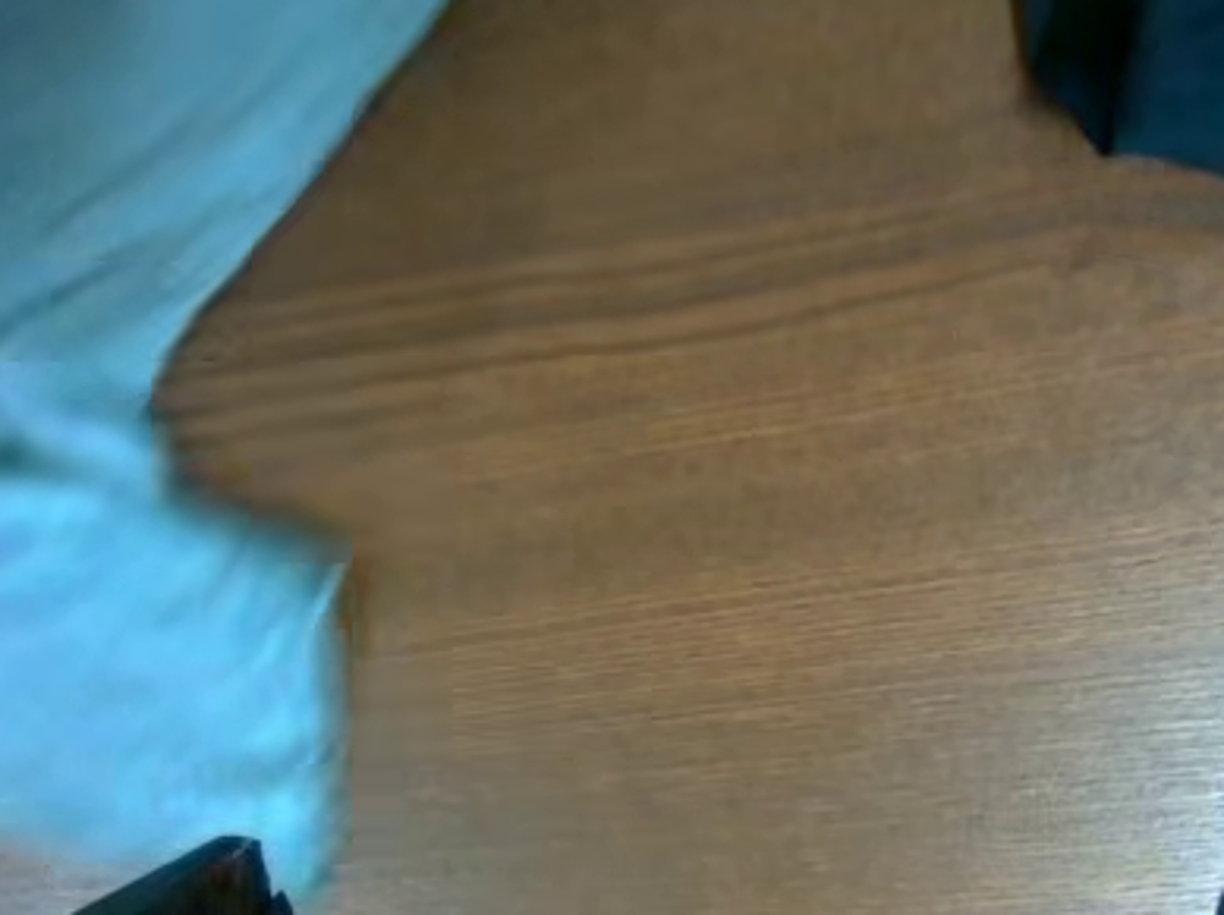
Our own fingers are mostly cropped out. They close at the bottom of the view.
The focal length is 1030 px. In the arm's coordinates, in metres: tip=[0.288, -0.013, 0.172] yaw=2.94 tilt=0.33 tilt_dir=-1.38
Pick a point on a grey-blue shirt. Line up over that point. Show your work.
Grey-blue shirt: pixel (4, 432)
Where the gripper would land: (837, 569)
Offset right in the picture: about -0.244 m
Offset up in the picture: about 0.035 m
Picture right, in the arm's axes = (cos(yaw), sin(yaw)) = (cos(2.94), sin(2.94)) = (-0.980, 0.200)
Picture up, in the arm's axes = (-sin(yaw), cos(yaw)) = (-0.200, -0.980)
Move = offset right * picture right + offset up * picture up = -0.244 * (-0.980, 0.200) + 0.035 * (-0.200, -0.980) = (0.232, -0.083) m
New position = tip + move = (0.288, -0.013) + (0.232, -0.083) = (0.520, -0.096) m
Length of the move = sqrt(0.232^2 + (-0.083)^2) = 0.246 m
Already lined up (within 0.02 m)? 0.246 >= 0.02, so no
